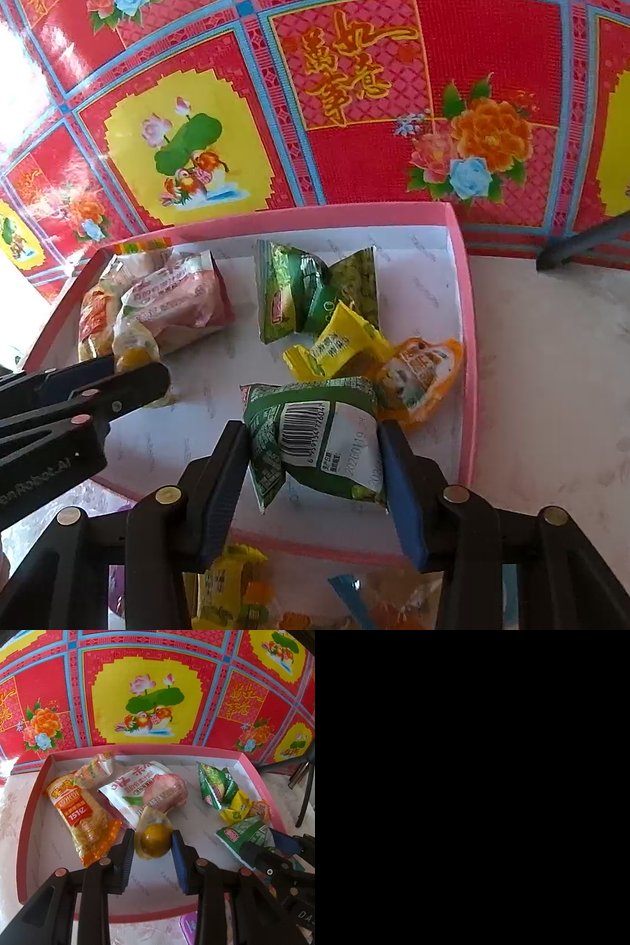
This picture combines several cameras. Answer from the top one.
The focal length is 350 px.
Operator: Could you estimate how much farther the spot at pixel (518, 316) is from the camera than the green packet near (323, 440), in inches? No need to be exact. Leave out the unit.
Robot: 2
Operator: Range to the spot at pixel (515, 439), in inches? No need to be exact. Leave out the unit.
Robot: 5
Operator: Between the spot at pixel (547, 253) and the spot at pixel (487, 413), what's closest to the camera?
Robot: spot at pixel (487, 413)
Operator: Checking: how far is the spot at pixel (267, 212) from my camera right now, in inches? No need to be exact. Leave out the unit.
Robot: 8
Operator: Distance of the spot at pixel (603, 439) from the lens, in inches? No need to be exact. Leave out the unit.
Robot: 4
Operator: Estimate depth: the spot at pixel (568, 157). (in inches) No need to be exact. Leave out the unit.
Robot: 5
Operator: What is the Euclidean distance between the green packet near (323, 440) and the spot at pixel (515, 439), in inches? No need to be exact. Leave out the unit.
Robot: 3
